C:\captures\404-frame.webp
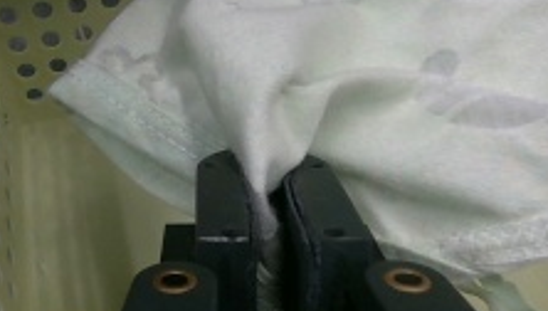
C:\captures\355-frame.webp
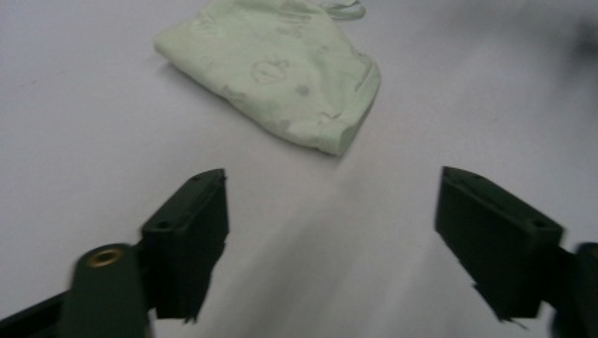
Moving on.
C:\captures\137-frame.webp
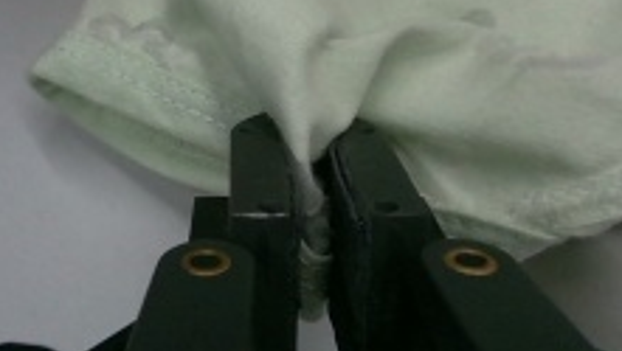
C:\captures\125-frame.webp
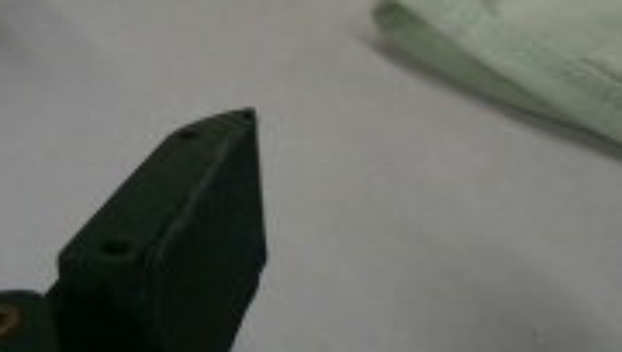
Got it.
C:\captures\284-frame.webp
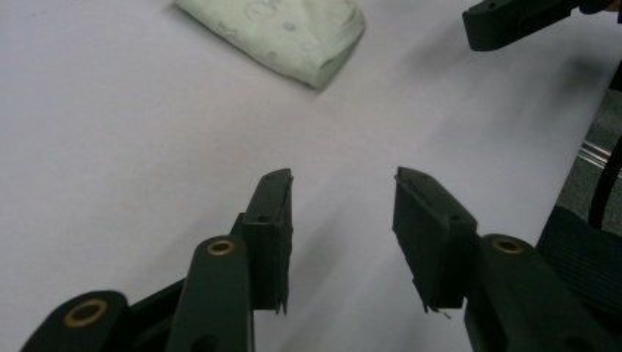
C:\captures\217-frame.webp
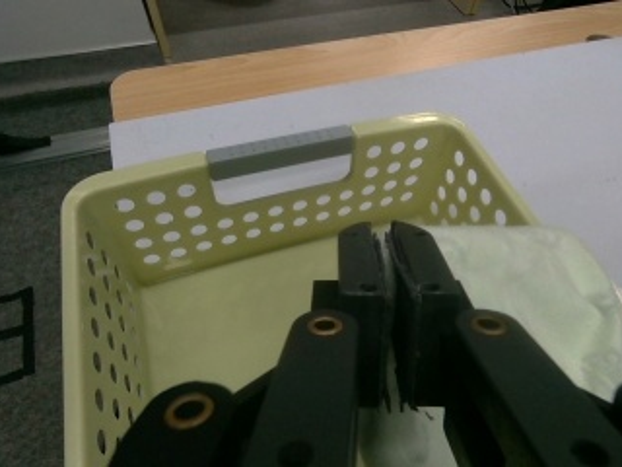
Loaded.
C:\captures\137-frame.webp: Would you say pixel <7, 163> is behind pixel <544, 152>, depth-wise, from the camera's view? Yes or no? yes
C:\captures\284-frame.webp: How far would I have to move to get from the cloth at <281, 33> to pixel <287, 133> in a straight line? A string stretched from the cloth at <281, 33> to pixel <287, 133> would measure 7.4 centimetres.
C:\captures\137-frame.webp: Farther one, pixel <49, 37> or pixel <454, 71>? Between pixel <49, 37> and pixel <454, 71>, the one lying at greater depth is pixel <49, 37>.
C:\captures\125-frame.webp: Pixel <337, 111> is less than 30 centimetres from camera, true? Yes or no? yes
